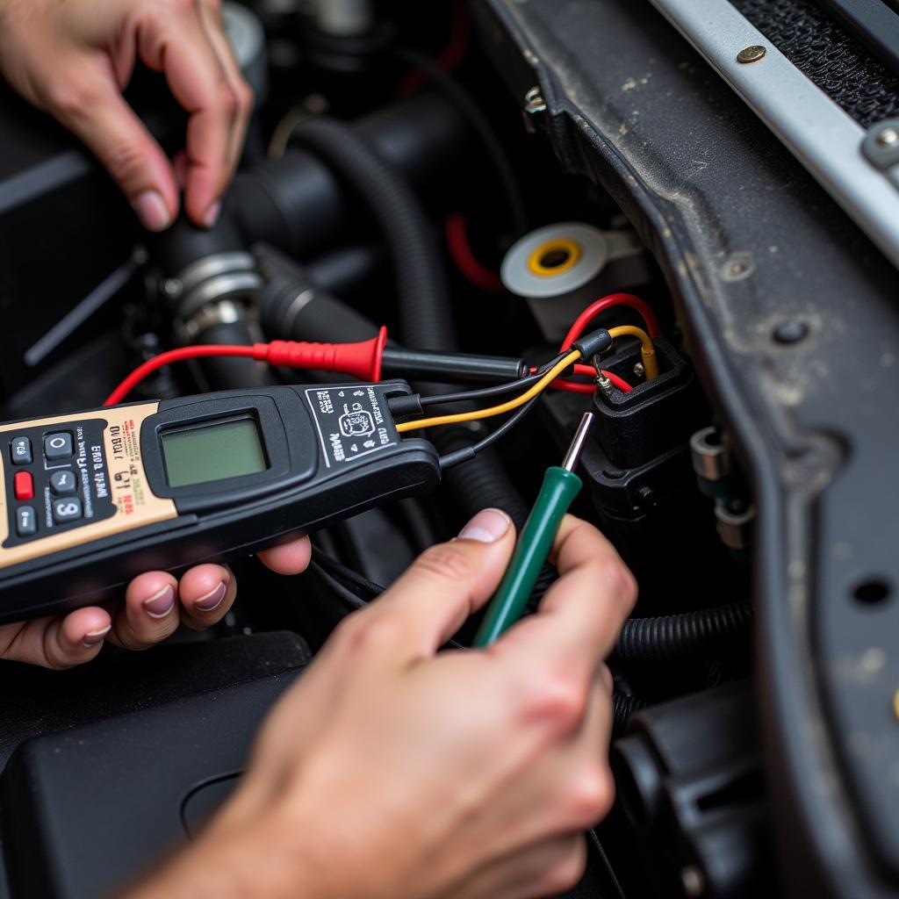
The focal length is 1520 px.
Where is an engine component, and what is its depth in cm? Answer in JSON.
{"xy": [570, 270], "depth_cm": 62.2}
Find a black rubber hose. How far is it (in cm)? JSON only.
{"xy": [412, 291], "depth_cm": 70.9}
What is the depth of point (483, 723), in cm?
44.9
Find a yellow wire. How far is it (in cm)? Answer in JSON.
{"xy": [502, 406], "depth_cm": 56.3}
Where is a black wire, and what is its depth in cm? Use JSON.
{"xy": [478, 130], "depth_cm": 76.9}
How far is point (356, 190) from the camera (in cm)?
75.3
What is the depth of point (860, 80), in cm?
55.3
